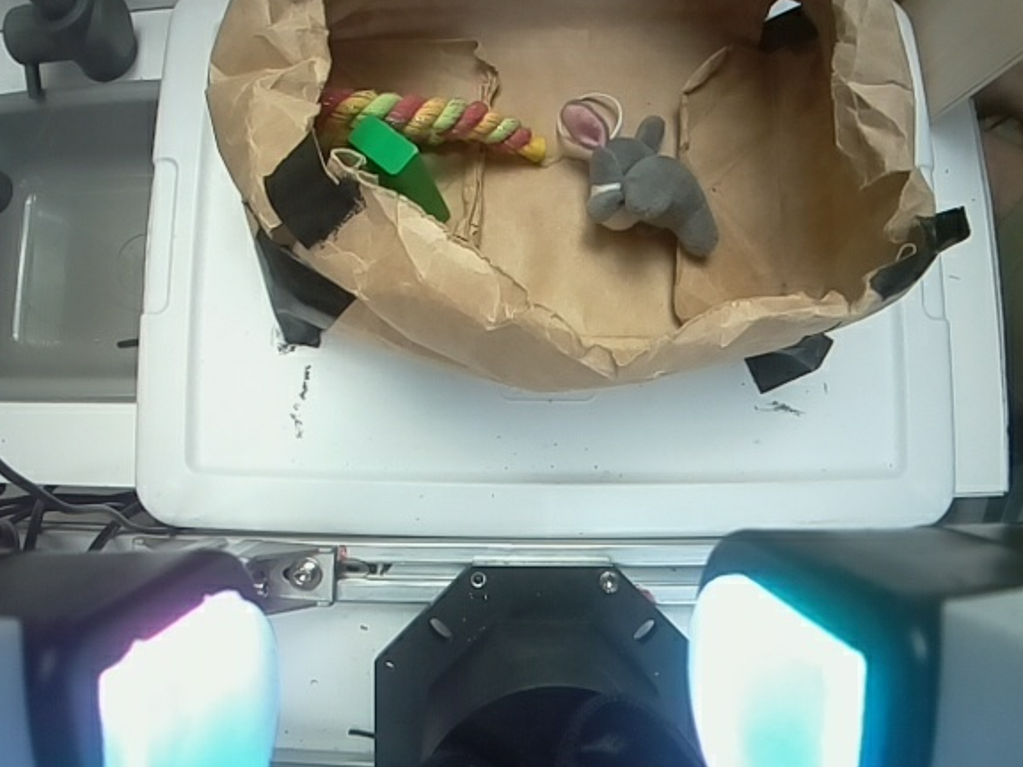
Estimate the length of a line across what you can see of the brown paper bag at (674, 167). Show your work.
Physical size ~ 23.5 cm
Opposite edges: (229, 167), (915, 167)
Size in the image = 915 - 229 = 686 px
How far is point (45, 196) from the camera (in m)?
0.35
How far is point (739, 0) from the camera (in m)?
0.28
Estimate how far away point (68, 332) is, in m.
0.34
